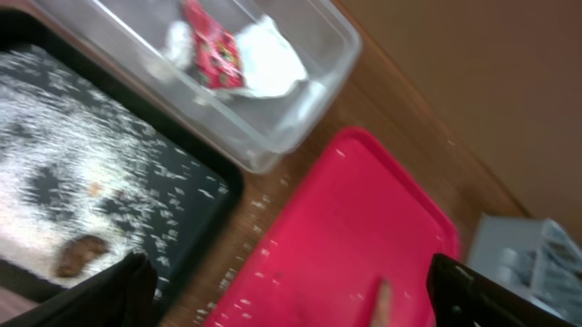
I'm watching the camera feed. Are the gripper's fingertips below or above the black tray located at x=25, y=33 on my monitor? below
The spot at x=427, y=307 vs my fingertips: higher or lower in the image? lower
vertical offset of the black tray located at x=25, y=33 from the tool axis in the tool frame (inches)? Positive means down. -2.4
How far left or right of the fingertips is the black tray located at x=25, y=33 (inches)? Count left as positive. 9.8
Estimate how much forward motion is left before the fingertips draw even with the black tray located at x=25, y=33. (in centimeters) 22.9
